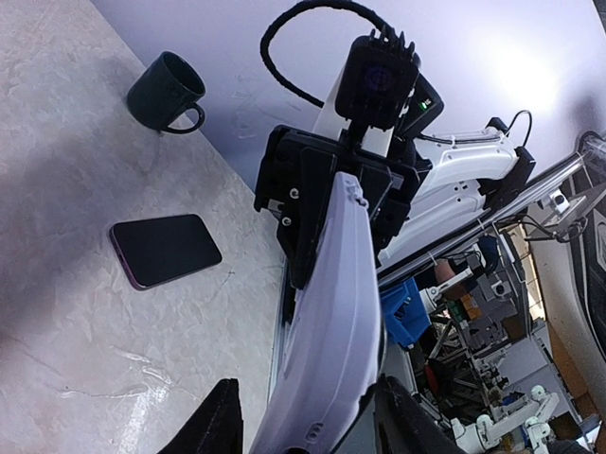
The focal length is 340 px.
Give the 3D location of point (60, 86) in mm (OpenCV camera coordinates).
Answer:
(-289, -168, 298)

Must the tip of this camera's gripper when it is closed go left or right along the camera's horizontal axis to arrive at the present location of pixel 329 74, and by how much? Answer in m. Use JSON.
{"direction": "right", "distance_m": 0.048}

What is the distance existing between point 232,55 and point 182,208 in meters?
0.341

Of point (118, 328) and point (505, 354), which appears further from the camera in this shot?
point (505, 354)

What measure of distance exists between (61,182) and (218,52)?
1.405 feet

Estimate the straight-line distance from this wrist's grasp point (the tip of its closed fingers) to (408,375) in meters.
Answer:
0.864

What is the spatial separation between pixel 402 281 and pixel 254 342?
1.731ft

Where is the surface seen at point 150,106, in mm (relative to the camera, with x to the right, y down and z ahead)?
(-211, -166, 406)

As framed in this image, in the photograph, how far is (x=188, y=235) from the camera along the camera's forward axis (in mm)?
378

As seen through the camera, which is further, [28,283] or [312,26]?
[312,26]

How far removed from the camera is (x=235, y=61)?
573 millimetres

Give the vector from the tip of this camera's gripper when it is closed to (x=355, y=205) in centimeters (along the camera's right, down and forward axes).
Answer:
(1.8, -5.9, 2.9)

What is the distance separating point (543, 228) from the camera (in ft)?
2.167

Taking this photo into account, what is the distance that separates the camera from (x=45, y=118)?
264 millimetres

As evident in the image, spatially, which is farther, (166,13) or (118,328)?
(166,13)

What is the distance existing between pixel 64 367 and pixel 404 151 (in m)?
0.304

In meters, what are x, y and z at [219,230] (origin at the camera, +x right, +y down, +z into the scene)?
(-0.119, 0.004, 0.460)

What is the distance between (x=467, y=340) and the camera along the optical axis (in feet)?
11.393

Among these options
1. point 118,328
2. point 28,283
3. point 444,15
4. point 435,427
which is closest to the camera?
point 435,427

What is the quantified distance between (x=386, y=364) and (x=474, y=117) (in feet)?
1.917

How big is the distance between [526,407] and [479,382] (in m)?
2.585

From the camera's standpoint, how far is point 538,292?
480.1 cm

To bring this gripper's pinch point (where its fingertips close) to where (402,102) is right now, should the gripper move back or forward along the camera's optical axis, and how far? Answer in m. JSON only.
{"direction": "forward", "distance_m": 0.066}

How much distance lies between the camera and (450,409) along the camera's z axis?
9.491ft

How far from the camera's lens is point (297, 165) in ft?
0.662

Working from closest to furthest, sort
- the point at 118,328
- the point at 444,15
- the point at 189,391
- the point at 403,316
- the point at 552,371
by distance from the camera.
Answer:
the point at 118,328 → the point at 189,391 → the point at 444,15 → the point at 403,316 → the point at 552,371

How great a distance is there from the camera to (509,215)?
70.6cm
